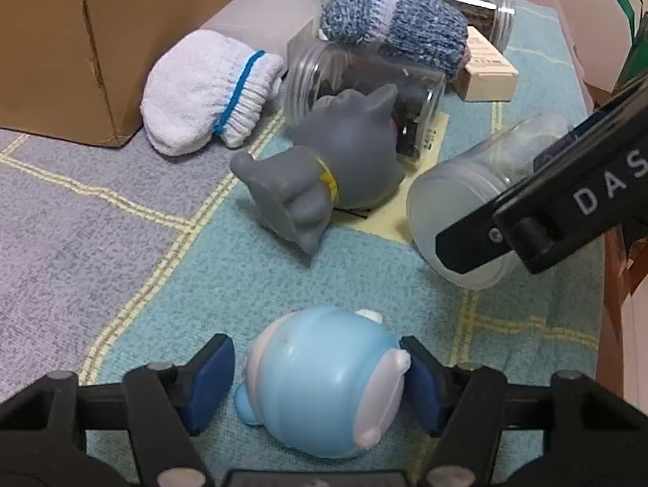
Q: Within the frame, could more equal-width items be lined up side by side to the right of the cardboard box near (45, 34) than to its left?
A: yes
Q: Where would you grab the cardboard box near (45, 34), its right or left side, to pull it out toward the nearest side edge of the image?
A: left
